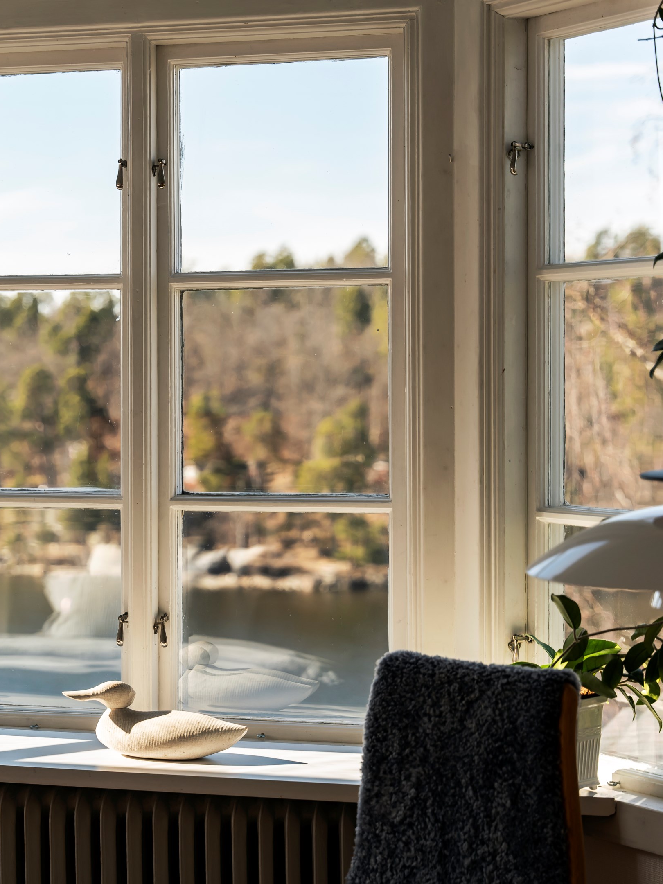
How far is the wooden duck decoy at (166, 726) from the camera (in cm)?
353.6
